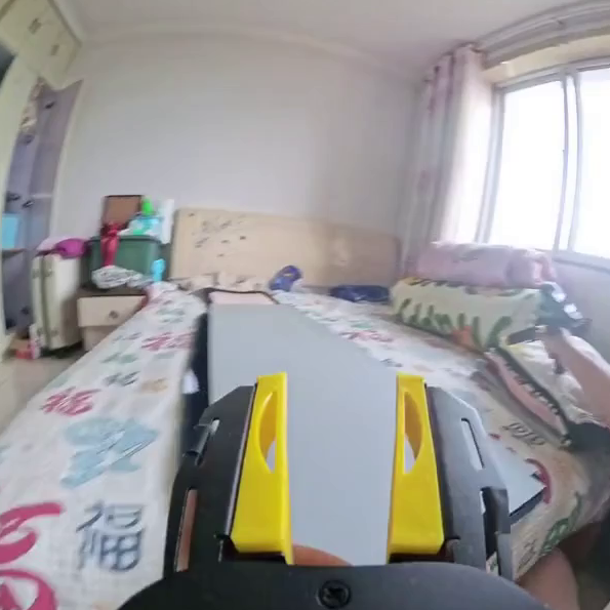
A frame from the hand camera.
The point at (502, 140) is how far from the camera?

228cm

Measure the straight-line distance from the point at (244, 309) to the point at (197, 136).

214cm

From the camera, how far is the point at (197, 136)?

271cm

checking depth order, the point at (244, 309) or the point at (255, 269) nearer the camera?

The point at (244, 309)

I want to know how far the point at (502, 140) is from the point at (93, 485).

360cm

Find the depth of the point at (363, 247).

330cm

So is the point at (166, 377) further from the camera than 40cm, would you say? (yes/no)

Yes

